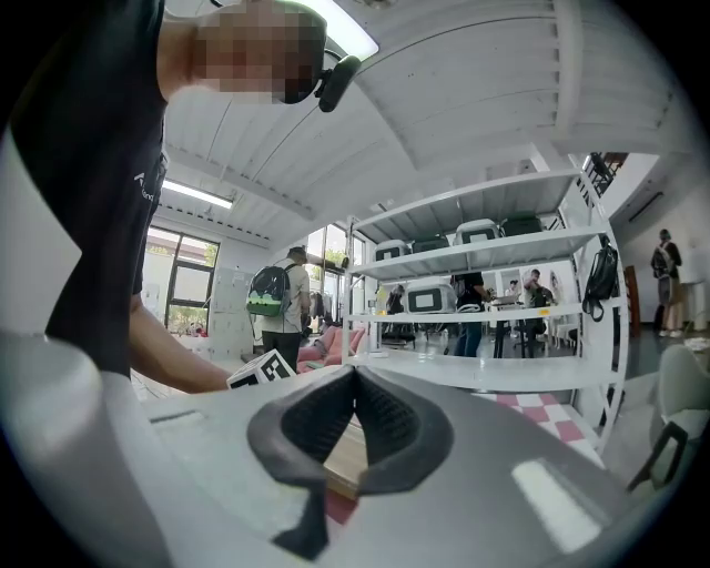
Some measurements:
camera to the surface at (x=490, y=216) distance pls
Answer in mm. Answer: 1268
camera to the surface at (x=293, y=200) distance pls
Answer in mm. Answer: 2813
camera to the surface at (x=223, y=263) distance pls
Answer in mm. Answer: 3583
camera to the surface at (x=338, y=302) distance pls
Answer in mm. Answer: 6590
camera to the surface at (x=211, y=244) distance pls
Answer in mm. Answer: 3450
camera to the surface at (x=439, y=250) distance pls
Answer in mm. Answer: 1082
